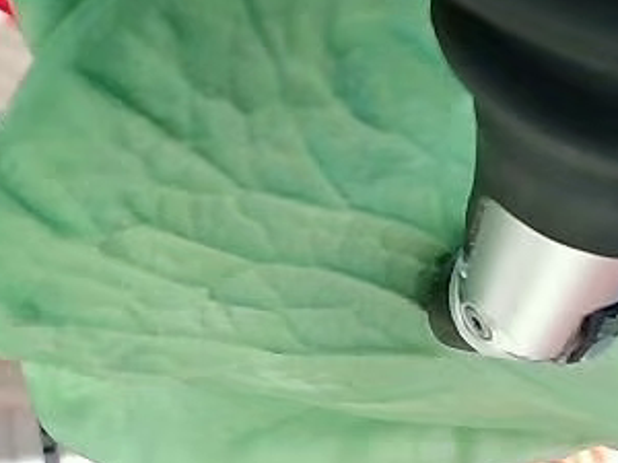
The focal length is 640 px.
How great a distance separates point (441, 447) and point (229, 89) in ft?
0.285

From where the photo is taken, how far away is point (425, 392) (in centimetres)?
12.4

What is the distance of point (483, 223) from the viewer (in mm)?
89

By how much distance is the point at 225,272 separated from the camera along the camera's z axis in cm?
11.0

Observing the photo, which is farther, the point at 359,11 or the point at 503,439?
the point at 503,439

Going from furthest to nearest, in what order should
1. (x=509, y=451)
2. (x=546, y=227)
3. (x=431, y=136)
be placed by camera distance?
(x=509, y=451), (x=431, y=136), (x=546, y=227)

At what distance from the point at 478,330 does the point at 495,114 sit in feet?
0.142

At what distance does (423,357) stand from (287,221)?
37 millimetres

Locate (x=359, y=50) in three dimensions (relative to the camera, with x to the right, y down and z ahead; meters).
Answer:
(0.008, -0.028, 0.099)

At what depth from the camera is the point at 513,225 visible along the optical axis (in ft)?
0.270

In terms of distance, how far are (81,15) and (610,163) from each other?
71 mm

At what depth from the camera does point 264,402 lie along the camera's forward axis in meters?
0.132

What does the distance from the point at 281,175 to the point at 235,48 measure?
2.1 cm

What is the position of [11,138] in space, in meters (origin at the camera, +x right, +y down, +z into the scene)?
(-0.046, -0.014, 0.096)

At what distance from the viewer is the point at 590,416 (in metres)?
0.131

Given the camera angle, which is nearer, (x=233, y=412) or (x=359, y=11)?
(x=359, y=11)

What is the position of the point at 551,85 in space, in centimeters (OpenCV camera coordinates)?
(2.4, -1.4, 6.4)

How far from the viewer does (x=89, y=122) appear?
0.093 metres

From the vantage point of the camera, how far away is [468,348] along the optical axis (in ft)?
0.367

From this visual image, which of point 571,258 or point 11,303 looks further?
point 11,303

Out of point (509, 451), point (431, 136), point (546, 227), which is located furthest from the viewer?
point (509, 451)

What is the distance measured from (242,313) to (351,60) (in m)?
0.048

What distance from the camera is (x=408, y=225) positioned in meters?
0.108
